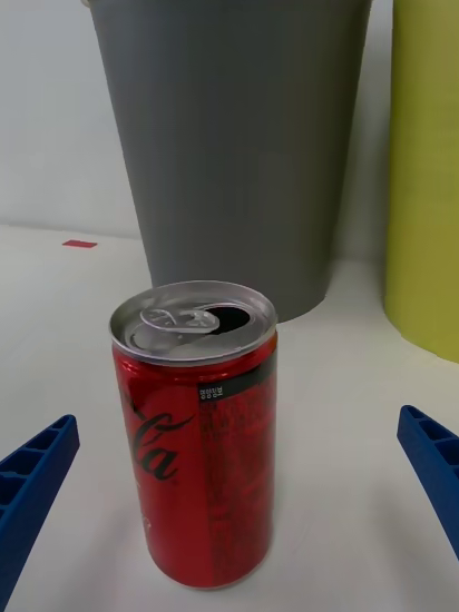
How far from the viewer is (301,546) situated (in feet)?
0.576

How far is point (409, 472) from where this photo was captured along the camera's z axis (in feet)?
0.682

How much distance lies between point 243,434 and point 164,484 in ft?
0.100

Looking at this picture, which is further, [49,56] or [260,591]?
[49,56]

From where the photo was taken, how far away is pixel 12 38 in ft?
1.653

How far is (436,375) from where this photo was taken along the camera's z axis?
0.277 m

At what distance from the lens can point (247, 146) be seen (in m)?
0.272

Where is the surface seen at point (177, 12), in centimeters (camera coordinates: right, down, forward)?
(-2.8, -15.8, 23.1)

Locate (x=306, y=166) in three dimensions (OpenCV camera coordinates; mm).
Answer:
(52, -94, 292)

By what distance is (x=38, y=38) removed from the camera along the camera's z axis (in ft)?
1.613

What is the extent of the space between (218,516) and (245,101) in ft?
0.730

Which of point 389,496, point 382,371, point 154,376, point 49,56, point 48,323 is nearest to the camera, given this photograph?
point 154,376

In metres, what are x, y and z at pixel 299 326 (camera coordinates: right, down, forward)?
(0.054, 0.016, 0.343)

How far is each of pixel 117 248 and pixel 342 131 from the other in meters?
0.304

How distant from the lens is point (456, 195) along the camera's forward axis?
0.245 m

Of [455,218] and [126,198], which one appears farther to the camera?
[126,198]

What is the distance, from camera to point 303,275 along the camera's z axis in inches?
13.39

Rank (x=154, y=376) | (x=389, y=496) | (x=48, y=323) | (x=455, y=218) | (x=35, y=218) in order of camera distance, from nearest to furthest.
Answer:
1. (x=154, y=376)
2. (x=389, y=496)
3. (x=455, y=218)
4. (x=48, y=323)
5. (x=35, y=218)

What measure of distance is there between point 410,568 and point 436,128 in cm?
21.8

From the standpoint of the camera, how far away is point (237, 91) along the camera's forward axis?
254mm

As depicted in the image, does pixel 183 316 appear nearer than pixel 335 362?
Yes

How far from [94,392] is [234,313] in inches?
6.44
